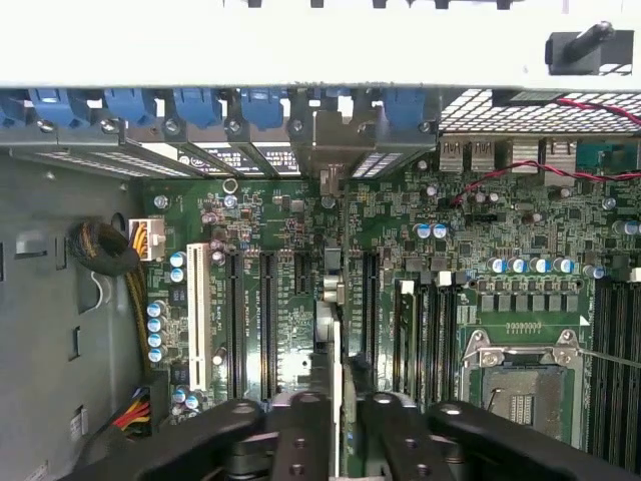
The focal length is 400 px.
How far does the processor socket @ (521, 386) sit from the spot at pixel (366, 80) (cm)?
23.0 cm
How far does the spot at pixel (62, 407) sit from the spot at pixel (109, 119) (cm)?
13.0 cm
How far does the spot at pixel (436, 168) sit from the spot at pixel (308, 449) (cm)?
18.8 cm
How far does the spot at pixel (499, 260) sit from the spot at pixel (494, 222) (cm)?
2.3 cm
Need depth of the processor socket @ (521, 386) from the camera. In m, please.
0.242 m
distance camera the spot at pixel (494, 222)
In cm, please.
23.7 cm
